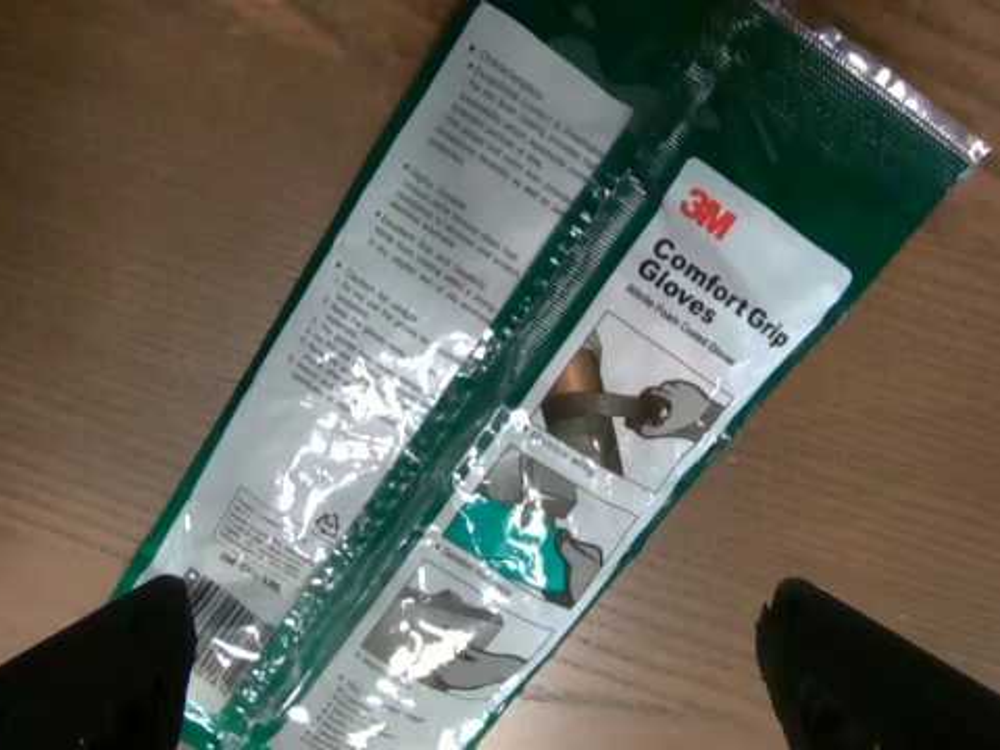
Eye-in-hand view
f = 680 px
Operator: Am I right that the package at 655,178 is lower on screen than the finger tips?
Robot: no
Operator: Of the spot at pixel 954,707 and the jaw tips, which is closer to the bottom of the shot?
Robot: the spot at pixel 954,707
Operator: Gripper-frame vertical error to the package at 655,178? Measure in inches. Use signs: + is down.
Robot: -1.5
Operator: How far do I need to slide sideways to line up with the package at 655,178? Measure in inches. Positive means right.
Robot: 2.1
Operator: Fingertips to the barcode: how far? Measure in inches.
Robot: 7.0
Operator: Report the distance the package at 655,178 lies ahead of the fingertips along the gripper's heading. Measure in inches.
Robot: 4.9
